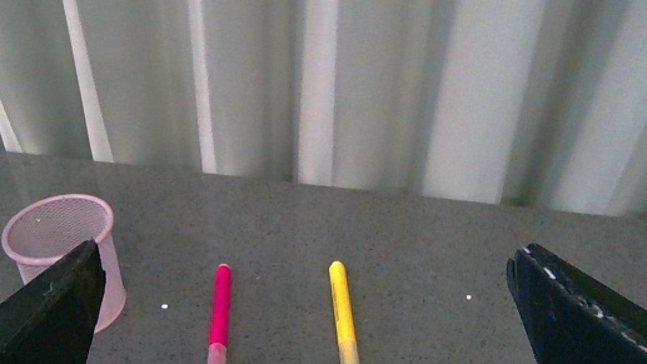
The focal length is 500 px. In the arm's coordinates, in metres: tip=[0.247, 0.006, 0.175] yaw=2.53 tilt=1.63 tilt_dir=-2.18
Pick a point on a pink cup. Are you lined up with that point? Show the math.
Pink cup: pixel (58, 235)
Going straight down, the gripper lands: below the picture
Gap right in the picture: about -0.195 m
Gap up in the picture: about 0.285 m
Picture right, in the arm's axes = (cos(yaw), sin(yaw)) = (cos(2.53), sin(2.53)) = (-0.819, 0.574)
Picture up, in the arm's axes = (-sin(yaw), cos(yaw)) = (-0.574, -0.819)
Move = gap right * picture right + gap up * picture up = -0.195 * (-0.819, 0.574) + 0.285 * (-0.574, -0.819) = (-0.004, -0.345) m
New position = tip + move = (0.247, 0.006) + (-0.004, -0.345) = (0.243, -0.339) m
Distance to move = sqrt((-0.004)^2 + (-0.345)^2) = 0.345 m
Lined up (within 0.02 m)? 0.345 >= 0.02, so no
